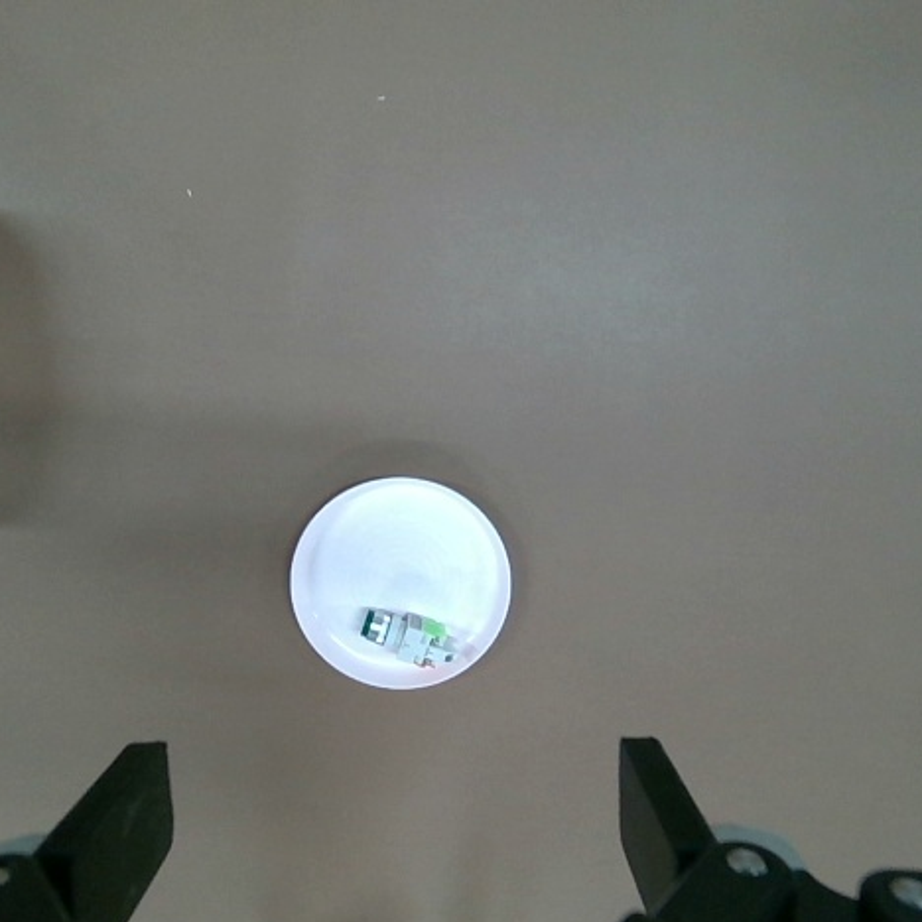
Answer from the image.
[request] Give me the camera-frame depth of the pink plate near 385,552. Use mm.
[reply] The camera is 646mm from the pink plate near 385,552.
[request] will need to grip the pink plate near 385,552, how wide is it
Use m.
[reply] Looks like 0.185m.
